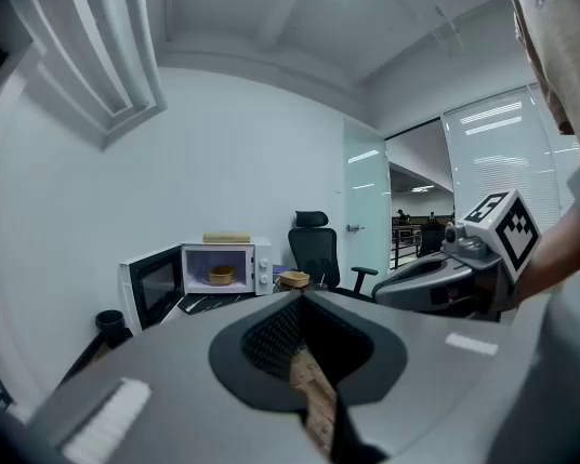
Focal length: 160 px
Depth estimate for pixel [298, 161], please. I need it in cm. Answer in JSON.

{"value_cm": 149.9}

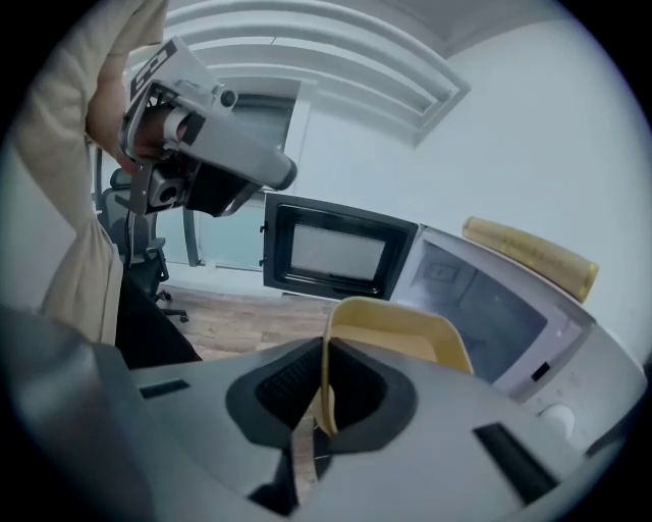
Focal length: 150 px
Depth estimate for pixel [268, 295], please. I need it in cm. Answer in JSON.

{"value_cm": 132.8}

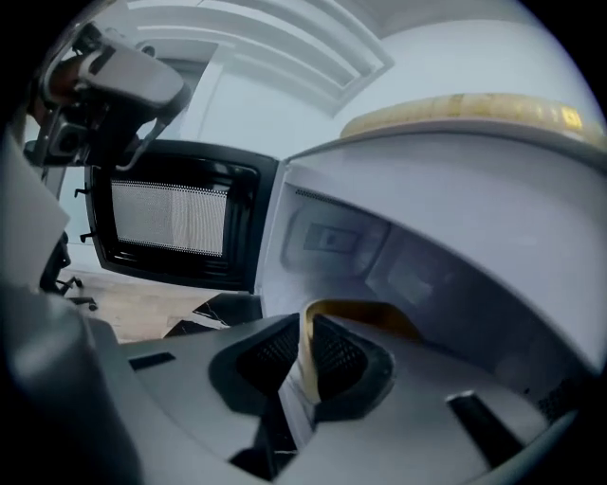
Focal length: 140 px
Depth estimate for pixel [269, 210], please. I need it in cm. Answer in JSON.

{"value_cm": 20.2}

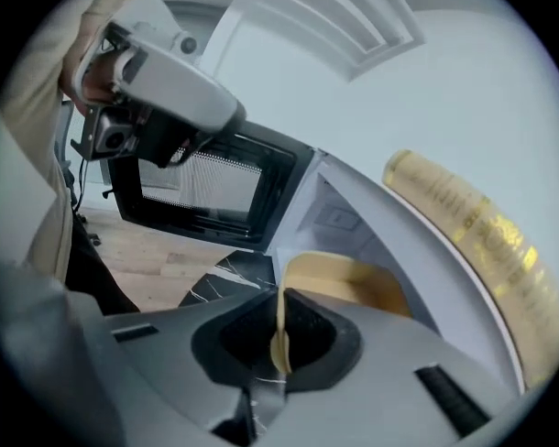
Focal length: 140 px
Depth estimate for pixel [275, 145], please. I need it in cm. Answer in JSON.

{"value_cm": 16.8}

